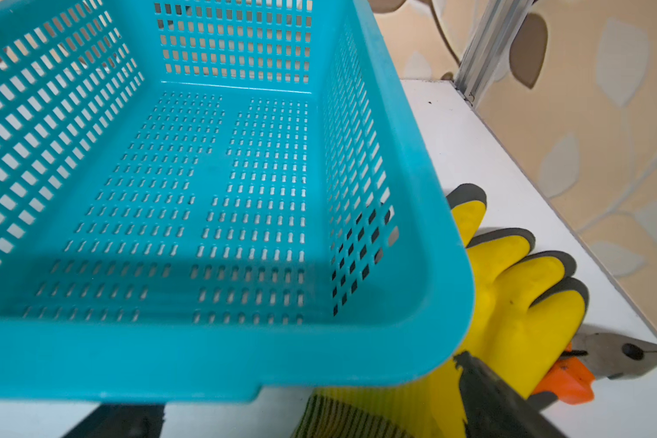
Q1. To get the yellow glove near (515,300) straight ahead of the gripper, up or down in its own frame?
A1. down

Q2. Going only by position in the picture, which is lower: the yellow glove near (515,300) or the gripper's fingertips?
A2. the gripper's fingertips

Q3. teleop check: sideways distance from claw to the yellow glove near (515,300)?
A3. 12.4 cm to the right

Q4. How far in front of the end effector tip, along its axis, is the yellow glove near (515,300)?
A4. 7.4 cm

